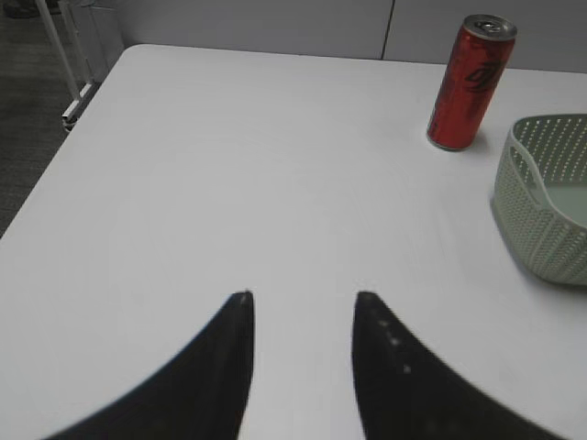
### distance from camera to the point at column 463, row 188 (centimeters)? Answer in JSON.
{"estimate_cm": 50.7}

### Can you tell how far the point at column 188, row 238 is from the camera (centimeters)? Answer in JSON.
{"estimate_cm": 45.6}

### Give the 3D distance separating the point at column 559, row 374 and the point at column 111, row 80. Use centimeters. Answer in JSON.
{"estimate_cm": 63.5}

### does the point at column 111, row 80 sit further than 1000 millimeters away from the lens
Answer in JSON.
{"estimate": false}

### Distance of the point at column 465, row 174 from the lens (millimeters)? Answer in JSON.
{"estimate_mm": 524}

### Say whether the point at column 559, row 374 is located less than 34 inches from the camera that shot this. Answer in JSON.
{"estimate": true}

